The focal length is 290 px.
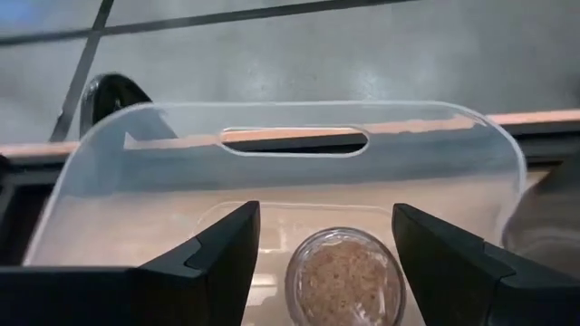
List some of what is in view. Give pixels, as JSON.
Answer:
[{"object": "clear bin", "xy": [136, 172]}]

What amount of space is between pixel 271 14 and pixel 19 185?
1553mm

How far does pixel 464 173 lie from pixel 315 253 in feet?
0.395

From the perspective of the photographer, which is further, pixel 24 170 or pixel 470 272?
pixel 24 170

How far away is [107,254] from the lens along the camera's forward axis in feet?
0.565

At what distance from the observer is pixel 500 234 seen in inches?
6.11

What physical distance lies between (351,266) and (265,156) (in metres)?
0.096

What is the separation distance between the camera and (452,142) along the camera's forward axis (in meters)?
0.166

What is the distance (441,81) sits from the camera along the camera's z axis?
1.207m

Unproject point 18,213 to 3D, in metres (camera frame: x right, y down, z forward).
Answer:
(-0.165, 0.028, 0.175)

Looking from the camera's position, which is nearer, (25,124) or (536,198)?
(536,198)

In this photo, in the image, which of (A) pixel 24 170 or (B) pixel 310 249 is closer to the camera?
(B) pixel 310 249

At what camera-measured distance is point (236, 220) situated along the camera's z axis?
8.7 cm

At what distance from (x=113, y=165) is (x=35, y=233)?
0.203 ft

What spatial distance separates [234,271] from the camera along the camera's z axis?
76 millimetres

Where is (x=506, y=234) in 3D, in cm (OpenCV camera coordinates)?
(11.3, 3.7, 15.4)

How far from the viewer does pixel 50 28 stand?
163.9 centimetres

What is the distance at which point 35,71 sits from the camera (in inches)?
58.69
